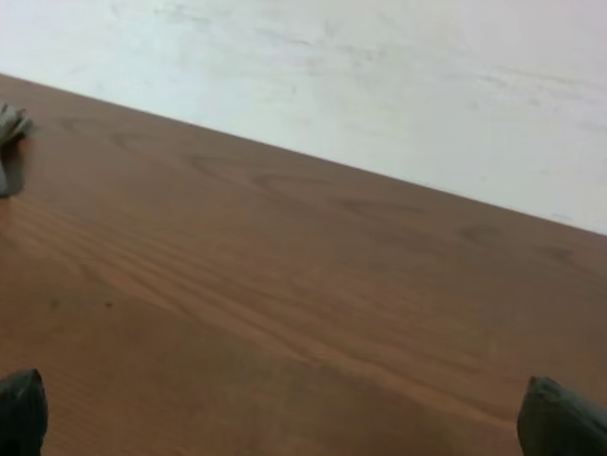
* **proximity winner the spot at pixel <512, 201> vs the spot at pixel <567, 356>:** the spot at pixel <567, 356>
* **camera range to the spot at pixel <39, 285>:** 35.9 centimeters
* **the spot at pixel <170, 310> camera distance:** 35.7 centimeters
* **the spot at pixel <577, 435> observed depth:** 8.0 centimeters
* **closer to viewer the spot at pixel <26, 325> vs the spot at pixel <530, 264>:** the spot at pixel <26, 325>
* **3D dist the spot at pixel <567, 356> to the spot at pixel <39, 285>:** 41.2 centimeters
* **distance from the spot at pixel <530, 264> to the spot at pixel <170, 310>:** 35.5 centimeters
